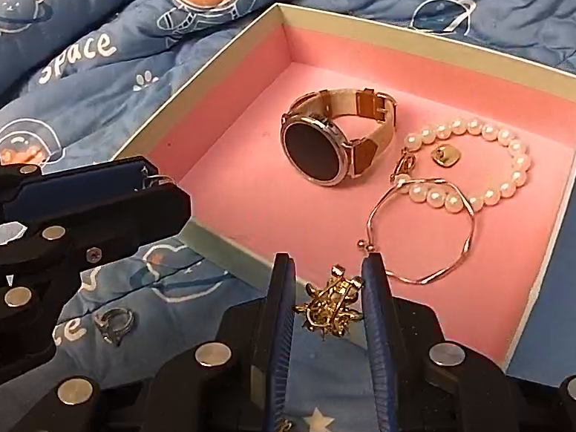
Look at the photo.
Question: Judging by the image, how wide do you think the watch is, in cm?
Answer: approx. 5.8 cm

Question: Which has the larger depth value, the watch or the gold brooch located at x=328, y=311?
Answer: the watch

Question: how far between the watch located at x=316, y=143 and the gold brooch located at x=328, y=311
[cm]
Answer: approx. 11.3 cm

